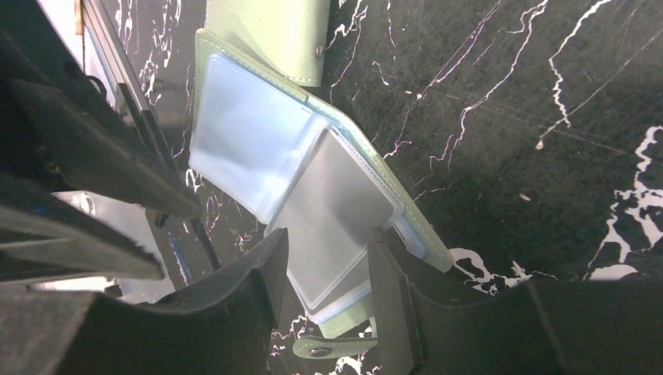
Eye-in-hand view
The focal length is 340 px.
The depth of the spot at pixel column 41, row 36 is 5 inches.
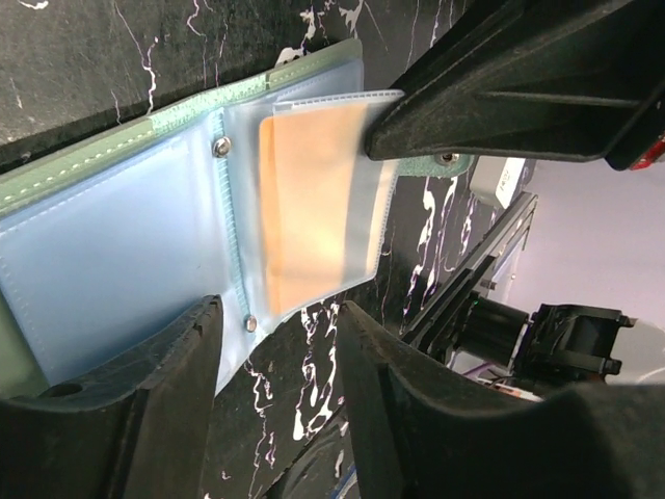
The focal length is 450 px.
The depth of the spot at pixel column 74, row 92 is 4 inches.
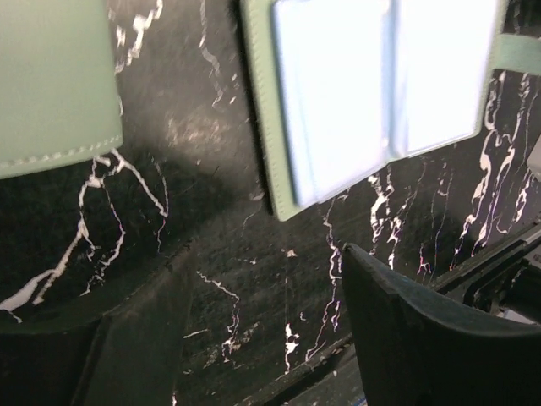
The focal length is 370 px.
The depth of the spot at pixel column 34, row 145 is 4 inches.
